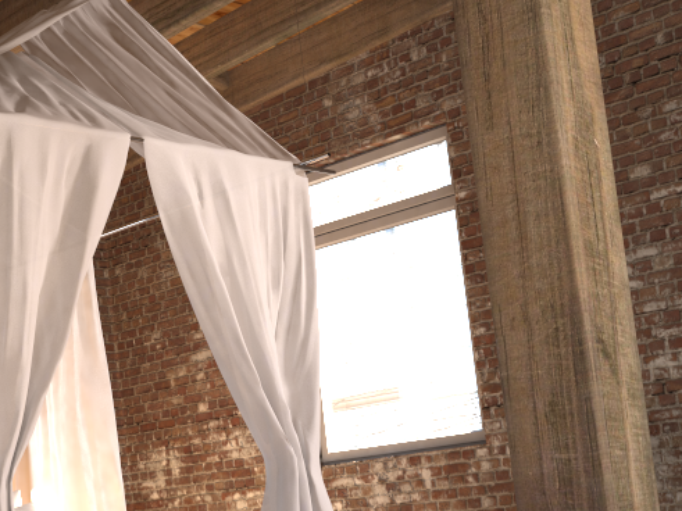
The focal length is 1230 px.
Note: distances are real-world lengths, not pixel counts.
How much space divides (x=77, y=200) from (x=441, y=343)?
3.12 m

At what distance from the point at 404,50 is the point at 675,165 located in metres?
1.85

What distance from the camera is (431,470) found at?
6763 mm

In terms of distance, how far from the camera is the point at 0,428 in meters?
3.82

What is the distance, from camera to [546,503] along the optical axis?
10.7 feet

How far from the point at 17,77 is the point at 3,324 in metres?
1.23

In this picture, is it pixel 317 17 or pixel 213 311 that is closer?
pixel 213 311

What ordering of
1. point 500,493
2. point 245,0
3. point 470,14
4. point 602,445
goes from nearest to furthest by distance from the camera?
point 602,445 → point 470,14 → point 500,493 → point 245,0

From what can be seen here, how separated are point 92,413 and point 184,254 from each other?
1779 millimetres

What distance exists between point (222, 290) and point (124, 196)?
426 centimetres

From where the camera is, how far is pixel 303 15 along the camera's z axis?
22.1 feet

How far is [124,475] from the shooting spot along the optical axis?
846 cm

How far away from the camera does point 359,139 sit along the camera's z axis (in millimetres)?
7269

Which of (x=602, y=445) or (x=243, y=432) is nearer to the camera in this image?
(x=602, y=445)

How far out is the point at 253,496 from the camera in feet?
25.2

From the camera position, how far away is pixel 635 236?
6040mm

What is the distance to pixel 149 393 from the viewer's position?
27.5 feet

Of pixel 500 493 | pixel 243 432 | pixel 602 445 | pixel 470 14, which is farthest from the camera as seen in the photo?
pixel 243 432

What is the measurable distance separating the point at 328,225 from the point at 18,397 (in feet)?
12.5

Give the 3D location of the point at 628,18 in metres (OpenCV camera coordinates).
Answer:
(1.41, -1.15, 6.15)

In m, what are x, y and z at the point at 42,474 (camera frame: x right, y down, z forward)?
(-1.55, 1.14, 6.32)

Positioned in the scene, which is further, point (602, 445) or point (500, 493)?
point (500, 493)

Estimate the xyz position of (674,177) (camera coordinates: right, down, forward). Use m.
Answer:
(1.60, -0.37, 5.93)
